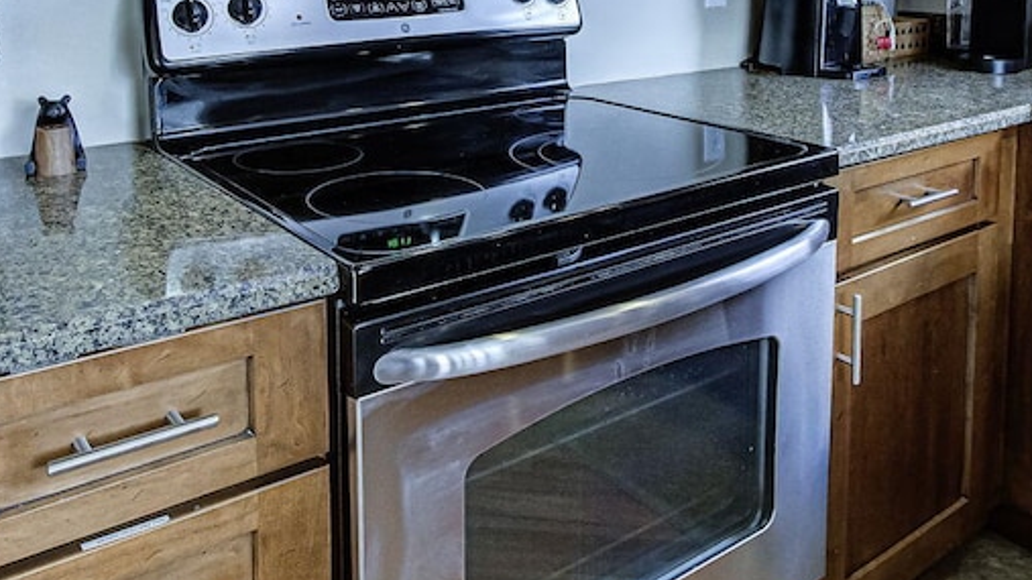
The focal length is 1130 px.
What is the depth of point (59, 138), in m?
1.47
